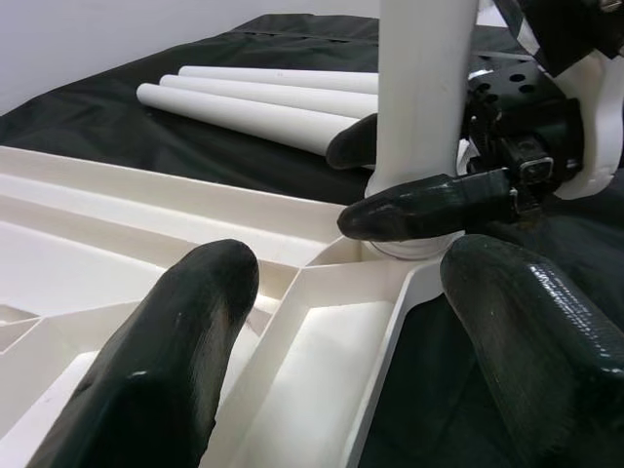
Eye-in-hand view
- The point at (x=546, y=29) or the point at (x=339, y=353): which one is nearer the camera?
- the point at (x=546, y=29)
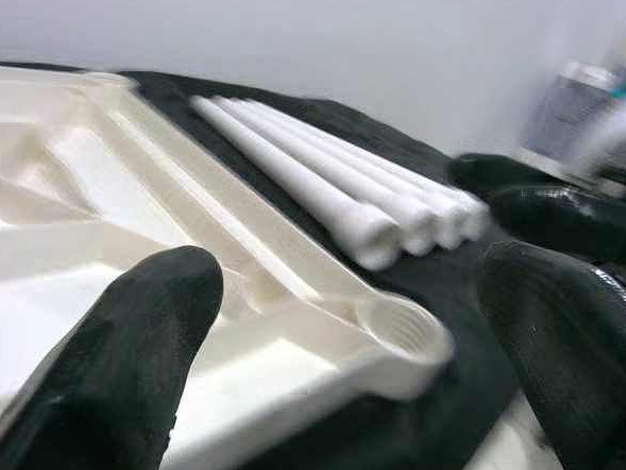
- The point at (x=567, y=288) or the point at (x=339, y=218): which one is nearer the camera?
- the point at (x=567, y=288)
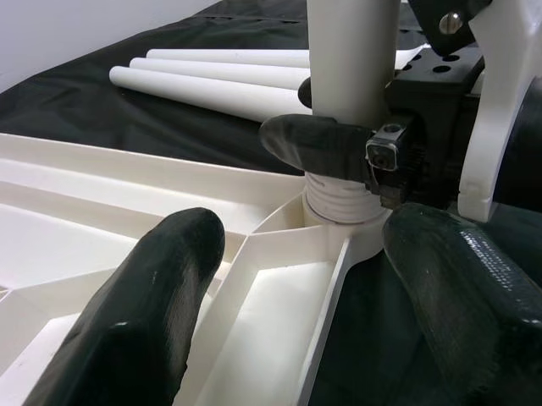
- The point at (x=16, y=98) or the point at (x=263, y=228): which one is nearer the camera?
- the point at (x=263, y=228)
